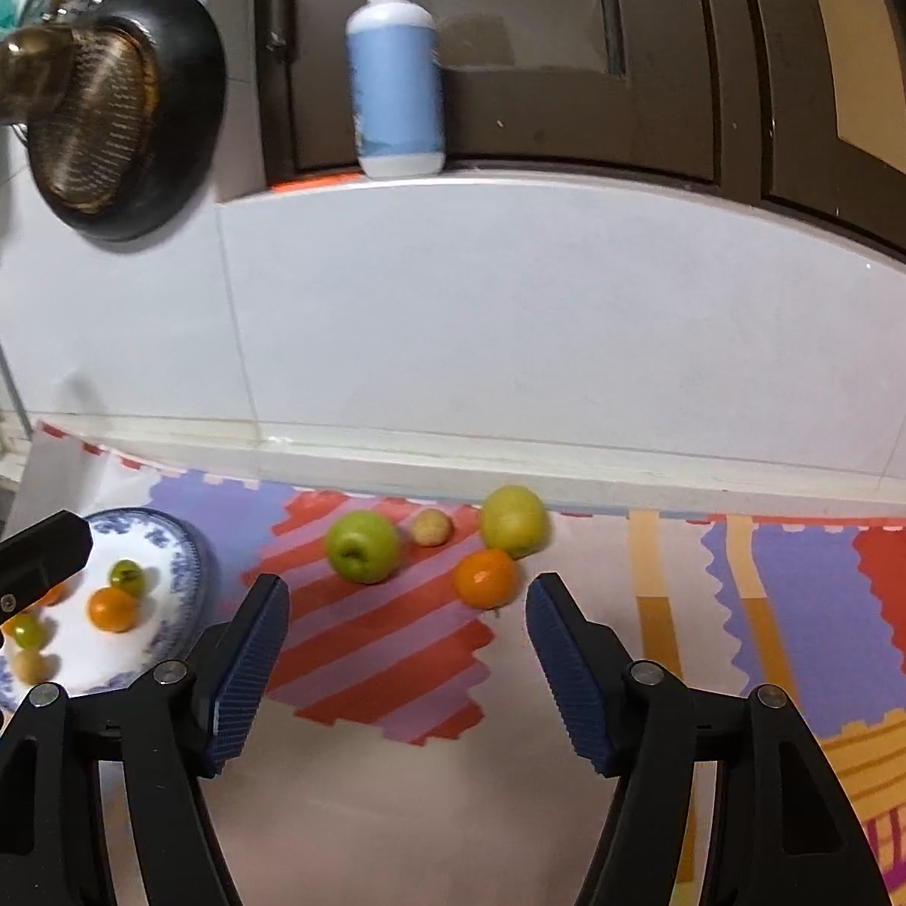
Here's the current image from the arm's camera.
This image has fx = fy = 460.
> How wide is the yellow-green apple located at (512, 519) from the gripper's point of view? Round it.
5 cm
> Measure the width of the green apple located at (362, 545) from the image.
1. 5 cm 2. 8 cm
1. 5 cm
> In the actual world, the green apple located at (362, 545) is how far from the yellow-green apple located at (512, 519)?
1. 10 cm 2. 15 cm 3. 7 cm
1. 10 cm
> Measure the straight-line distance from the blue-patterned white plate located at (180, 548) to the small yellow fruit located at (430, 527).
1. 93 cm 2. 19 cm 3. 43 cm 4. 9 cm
2. 19 cm
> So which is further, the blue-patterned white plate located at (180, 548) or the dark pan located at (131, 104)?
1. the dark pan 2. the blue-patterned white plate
2. the blue-patterned white plate
